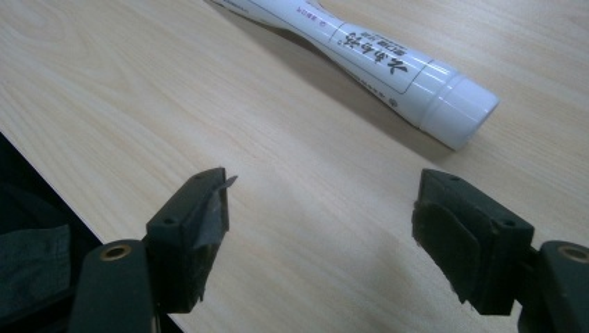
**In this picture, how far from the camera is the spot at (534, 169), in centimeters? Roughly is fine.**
Maybe 14 centimeters.

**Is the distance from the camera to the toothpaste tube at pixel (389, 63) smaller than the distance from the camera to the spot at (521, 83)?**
yes

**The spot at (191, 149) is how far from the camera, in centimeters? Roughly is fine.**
Looks like 16 centimeters.

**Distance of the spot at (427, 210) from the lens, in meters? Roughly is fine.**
About 0.09 meters from the camera.

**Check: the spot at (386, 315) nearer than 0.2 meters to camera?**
yes

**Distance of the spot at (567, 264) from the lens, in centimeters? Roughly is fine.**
It's 6 centimeters away.

